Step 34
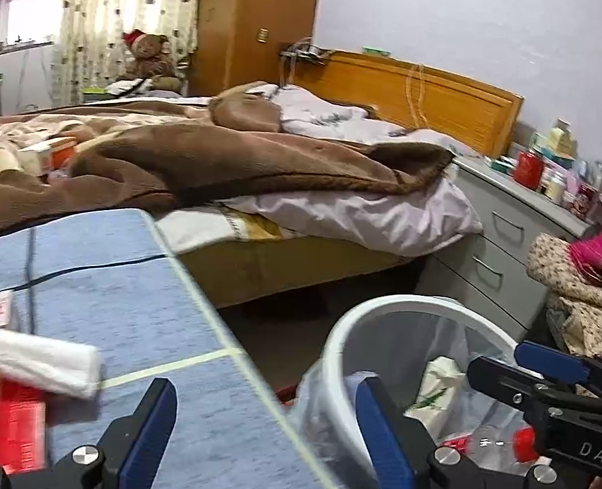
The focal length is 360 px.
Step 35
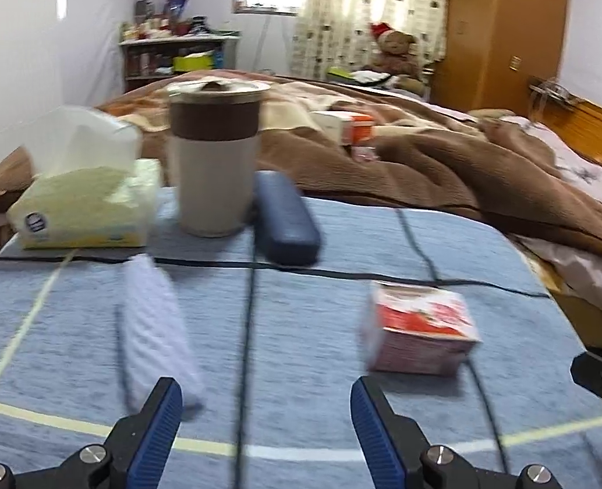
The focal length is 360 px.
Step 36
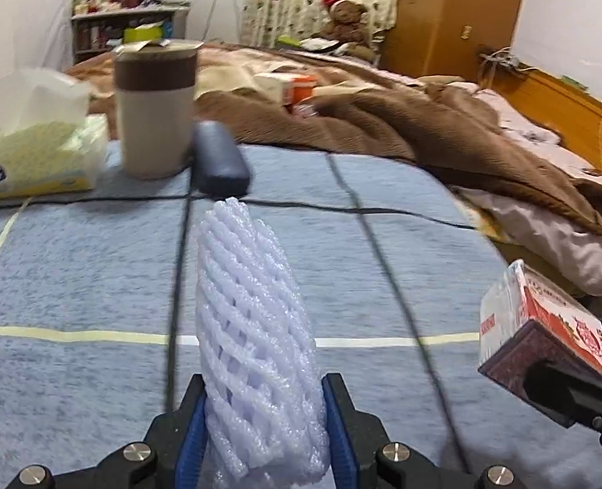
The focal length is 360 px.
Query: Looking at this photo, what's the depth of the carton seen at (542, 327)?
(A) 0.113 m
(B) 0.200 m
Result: A
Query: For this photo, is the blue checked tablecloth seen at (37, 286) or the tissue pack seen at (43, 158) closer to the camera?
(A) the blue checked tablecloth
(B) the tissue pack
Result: A
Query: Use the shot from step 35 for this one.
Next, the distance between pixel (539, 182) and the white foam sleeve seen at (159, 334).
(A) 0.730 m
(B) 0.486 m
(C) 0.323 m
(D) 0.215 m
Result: A
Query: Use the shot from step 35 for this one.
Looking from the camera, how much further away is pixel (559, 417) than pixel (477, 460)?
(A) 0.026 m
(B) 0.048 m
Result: A
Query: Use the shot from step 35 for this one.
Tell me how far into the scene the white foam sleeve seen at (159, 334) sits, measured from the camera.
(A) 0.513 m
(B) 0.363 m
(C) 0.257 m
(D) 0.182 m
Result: D
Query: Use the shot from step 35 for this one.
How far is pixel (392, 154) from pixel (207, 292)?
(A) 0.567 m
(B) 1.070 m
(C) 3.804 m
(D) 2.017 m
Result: A
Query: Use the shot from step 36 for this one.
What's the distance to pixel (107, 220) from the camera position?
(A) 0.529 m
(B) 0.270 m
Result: B
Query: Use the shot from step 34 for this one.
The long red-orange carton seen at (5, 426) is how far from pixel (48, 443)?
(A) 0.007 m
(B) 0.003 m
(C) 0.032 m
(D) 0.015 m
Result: C
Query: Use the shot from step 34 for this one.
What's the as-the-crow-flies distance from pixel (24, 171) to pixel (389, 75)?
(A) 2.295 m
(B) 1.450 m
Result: B
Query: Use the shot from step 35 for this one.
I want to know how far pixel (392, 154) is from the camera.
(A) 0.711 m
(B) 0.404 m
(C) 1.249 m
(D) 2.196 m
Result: A
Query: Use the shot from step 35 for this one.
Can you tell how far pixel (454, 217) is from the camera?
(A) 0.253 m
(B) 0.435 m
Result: B
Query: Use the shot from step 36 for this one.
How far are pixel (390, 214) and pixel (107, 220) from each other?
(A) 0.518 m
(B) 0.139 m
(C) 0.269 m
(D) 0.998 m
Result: C
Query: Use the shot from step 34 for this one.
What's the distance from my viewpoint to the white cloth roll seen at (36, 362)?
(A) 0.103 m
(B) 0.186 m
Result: B
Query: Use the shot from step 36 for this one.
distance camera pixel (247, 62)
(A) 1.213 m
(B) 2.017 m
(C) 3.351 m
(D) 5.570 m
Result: A
